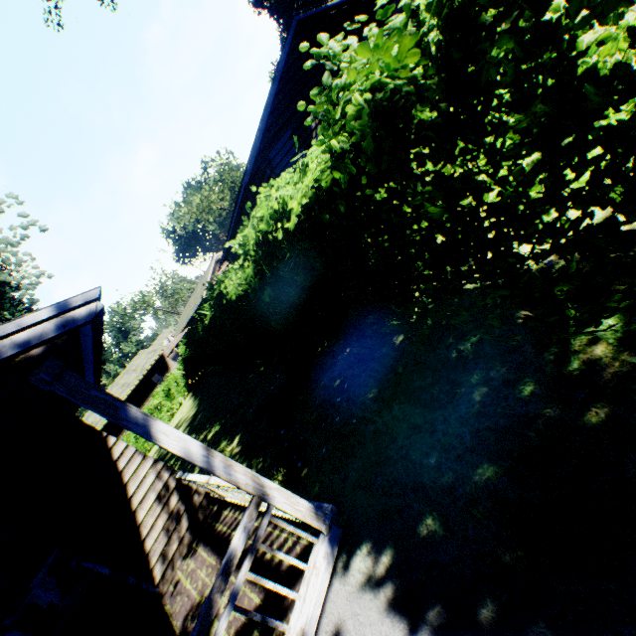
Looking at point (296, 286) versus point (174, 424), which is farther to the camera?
point (174, 424)

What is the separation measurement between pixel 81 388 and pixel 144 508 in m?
5.39

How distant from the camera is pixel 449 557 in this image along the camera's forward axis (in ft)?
8.72

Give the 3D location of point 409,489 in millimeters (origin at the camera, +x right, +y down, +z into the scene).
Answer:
(980, 1828, 3391)

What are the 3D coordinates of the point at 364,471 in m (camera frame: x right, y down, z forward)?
(0.60, 1.99, 4.12)

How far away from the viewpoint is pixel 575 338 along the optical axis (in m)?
2.94

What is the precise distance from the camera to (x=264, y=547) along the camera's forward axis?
335 centimetres

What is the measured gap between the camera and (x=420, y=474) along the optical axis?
11.1ft

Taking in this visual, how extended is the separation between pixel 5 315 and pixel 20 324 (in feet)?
52.3

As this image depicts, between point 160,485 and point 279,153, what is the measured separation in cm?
1125

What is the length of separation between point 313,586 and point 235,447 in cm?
604

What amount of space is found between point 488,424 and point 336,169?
279 cm

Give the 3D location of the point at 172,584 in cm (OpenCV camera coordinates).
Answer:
(-295, 541, 645)

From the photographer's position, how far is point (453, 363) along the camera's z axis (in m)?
4.02

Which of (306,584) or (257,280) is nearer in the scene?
(306,584)

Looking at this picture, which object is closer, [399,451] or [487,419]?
[487,419]

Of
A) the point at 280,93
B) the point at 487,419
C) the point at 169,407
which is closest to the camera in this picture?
the point at 487,419

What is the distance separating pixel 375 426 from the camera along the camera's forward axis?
4.50m

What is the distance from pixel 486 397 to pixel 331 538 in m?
2.33

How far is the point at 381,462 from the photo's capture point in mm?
3977

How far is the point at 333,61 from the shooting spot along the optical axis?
2.08 m

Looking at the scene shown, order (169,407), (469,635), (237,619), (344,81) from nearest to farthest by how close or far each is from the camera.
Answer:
(344,81), (469,635), (237,619), (169,407)

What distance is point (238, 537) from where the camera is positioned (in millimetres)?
3229
